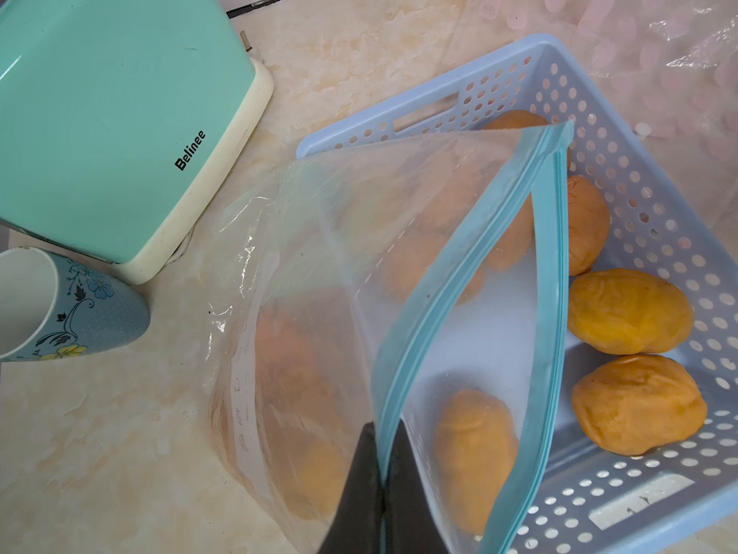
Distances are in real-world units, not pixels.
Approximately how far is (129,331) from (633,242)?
47.4 centimetres

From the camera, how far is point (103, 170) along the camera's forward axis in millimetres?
252

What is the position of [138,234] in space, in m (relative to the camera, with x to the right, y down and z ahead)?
(-0.219, -0.038, 0.301)

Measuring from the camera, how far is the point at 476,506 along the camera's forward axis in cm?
21.2

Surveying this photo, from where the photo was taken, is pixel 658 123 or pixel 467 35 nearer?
pixel 658 123

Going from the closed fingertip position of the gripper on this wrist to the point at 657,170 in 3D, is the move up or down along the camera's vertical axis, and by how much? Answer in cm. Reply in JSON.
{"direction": "up", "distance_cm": 12.4}

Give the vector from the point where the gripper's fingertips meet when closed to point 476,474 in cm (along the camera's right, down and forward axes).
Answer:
(7.1, 8.0, 11.8)

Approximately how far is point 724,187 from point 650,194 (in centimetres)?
14.8

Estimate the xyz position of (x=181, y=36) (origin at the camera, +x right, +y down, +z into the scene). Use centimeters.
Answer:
(-15.9, -19.2, 26.1)

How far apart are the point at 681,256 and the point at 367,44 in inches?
15.68

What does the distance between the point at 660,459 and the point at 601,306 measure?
0.348ft

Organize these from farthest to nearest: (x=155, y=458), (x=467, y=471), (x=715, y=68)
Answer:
1. (x=715, y=68)
2. (x=155, y=458)
3. (x=467, y=471)

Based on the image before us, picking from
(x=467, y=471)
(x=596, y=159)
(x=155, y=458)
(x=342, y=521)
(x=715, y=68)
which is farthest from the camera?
(x=715, y=68)

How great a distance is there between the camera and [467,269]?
78 millimetres

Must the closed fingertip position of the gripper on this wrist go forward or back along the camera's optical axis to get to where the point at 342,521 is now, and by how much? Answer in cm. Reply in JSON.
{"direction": "back", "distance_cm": 3.4}

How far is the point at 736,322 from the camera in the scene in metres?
0.21

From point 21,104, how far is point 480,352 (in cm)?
37.4

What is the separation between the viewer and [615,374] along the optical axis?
0.763ft

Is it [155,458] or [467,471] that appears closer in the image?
[467,471]

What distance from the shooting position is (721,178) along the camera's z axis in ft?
0.98

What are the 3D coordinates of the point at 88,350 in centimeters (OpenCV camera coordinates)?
(-24.2, 5.9, 27.8)

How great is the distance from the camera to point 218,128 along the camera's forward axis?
0.33 m

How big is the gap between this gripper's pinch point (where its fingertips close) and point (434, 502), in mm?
172

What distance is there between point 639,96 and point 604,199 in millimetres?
171

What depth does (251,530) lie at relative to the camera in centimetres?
27.7

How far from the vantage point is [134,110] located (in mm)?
252

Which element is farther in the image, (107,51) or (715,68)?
(715,68)
